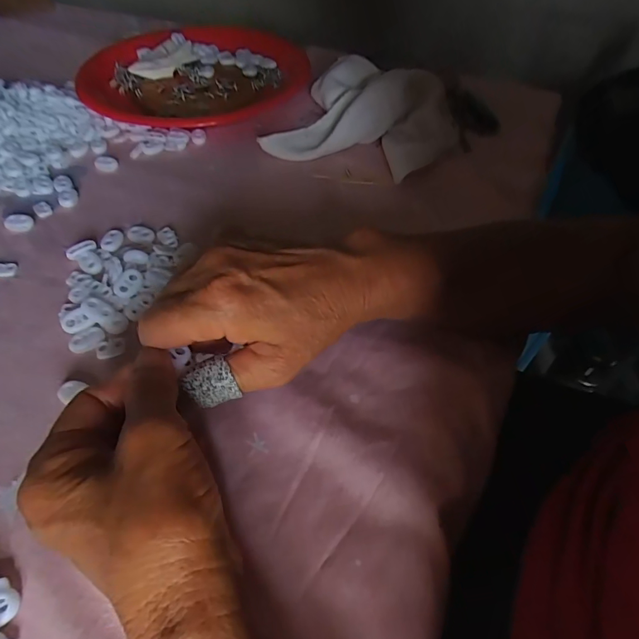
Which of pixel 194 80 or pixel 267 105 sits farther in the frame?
pixel 194 80

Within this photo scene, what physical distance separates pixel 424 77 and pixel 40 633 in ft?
1.524

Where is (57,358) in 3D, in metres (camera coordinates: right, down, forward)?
(-0.170, 0.025, 0.286)

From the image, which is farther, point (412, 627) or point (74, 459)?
point (412, 627)

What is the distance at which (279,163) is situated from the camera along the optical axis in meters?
0.429

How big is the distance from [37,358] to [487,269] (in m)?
0.293

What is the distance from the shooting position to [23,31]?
0.619 m

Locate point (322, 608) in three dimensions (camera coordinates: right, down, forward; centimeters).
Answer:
(0.1, 13.2, 20.1)

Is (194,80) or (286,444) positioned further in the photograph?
(194,80)

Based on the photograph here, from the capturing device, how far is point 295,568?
8.36 inches

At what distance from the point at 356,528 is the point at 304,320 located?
0.356 ft

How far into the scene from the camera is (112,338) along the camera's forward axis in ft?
0.973

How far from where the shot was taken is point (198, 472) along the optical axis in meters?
0.171

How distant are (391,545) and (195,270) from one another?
6.62 inches

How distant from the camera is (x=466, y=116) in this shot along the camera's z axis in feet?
1.560

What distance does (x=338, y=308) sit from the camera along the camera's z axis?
240 millimetres

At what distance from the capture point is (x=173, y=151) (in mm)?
437

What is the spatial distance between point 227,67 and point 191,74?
0.045 m

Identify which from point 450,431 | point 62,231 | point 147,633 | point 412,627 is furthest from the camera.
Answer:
point 62,231

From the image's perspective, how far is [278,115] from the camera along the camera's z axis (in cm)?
46.9

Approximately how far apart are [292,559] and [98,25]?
2.549 feet

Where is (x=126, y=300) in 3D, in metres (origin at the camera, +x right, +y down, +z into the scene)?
(-0.136, -0.013, 0.312)

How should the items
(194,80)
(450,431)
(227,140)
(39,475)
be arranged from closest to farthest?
(39,475) < (450,431) < (227,140) < (194,80)
